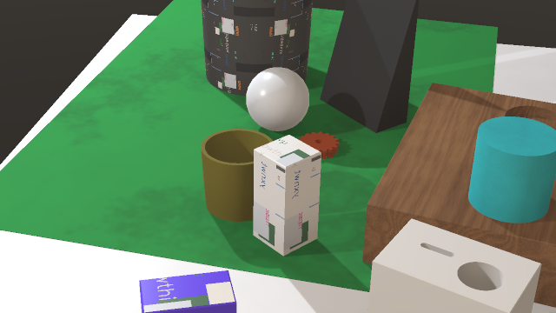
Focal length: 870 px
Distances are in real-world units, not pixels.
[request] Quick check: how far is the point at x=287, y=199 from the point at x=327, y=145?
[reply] about 15.7 cm
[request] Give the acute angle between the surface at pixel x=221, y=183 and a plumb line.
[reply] about 3°
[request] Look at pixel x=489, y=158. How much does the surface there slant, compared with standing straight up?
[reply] about 0°
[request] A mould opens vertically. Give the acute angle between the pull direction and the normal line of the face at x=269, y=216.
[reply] about 90°
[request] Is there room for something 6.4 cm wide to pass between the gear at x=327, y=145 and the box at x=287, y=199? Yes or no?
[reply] yes
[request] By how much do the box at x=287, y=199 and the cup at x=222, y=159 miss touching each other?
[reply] about 1.3 cm
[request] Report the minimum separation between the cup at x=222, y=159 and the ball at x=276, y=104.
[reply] about 7.5 cm
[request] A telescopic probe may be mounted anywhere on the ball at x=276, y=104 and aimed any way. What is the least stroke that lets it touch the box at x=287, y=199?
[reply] about 12.0 cm
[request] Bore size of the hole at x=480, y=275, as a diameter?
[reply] about 2.6 cm
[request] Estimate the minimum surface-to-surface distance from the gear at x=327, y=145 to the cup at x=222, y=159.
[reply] about 6.6 cm
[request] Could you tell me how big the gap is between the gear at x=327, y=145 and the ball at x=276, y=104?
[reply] about 1.3 cm
